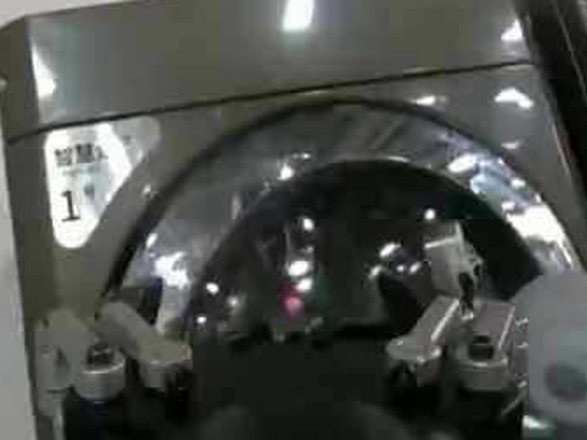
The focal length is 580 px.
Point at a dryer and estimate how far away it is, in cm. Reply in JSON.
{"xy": [267, 135], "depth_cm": 59.4}
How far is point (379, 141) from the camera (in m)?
0.614
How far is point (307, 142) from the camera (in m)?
0.596
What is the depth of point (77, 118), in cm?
58.4
